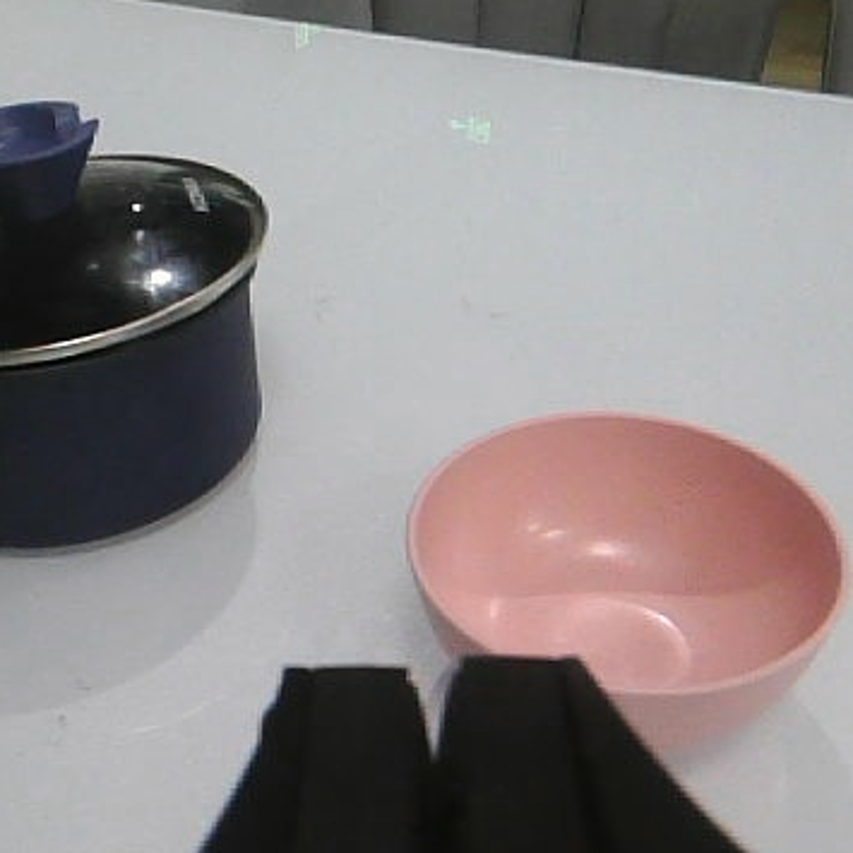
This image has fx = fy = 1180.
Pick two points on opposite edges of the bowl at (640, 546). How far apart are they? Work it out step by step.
Actual size: about 13.4 cm
Opposite edges: (436, 471), (816, 652)
Apparent size = sqrt((816 - 436)^2 + (652 - 471)^2) = 421 px
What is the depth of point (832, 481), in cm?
48.4
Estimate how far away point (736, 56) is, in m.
1.198
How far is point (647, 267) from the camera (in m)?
0.642
